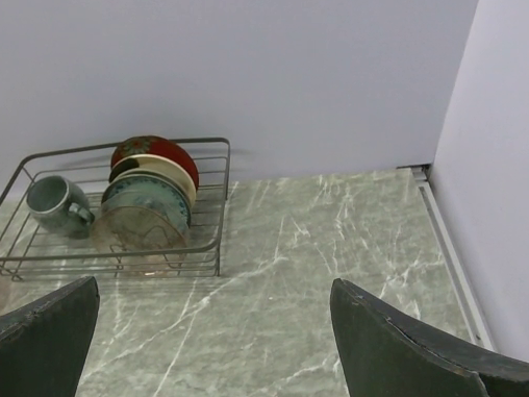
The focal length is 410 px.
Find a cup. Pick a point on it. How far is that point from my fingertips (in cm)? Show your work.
Where the fingertips would meet: at (211, 289), depth ~ 14.9 cm
Cup: at (57, 203), depth ~ 71.7 cm
Forward = object depth - fingertip depth = 71.7 - 14.9 = 56.8 cm
Right of the fingertips ~ -29.1 cm
Down from the fingertips ~ -8.0 cm
Straight-line distance = sqrt(forward**2 + right**2 + down**2) = sqrt(56.8**2 + (-29.1)**2 + (-8.0)**2) = 64.3 cm
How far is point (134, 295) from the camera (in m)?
0.671
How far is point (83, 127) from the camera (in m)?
0.734
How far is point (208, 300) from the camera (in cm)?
64.3
